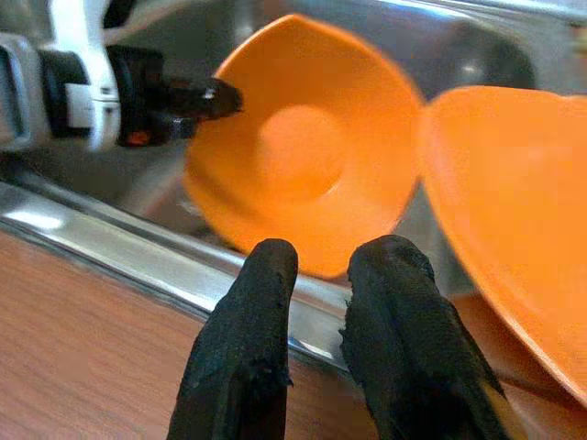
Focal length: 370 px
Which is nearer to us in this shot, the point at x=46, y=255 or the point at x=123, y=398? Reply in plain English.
Out of the point at x=46, y=255 and the point at x=123, y=398, closest to the camera is the point at x=123, y=398.

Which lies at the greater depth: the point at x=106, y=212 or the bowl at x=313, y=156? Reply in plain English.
Between the point at x=106, y=212 and the bowl at x=313, y=156, the greater distance from the camera belongs to the bowl at x=313, y=156.

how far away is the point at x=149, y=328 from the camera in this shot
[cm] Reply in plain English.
In camera coordinates, the point at x=149, y=328 has a depth of 14.0 centimetres.

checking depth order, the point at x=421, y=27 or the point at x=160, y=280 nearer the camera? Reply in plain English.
Comparing how far the point at x=421, y=27 and the point at x=160, y=280 are from the camera, the nearer is the point at x=160, y=280.

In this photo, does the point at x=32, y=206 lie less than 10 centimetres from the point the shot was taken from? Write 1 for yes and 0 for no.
0

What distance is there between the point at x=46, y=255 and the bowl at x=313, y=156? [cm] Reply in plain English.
The Euclidean distance from the point at x=46, y=255 to the bowl at x=313, y=156 measures 21.6 centimetres.

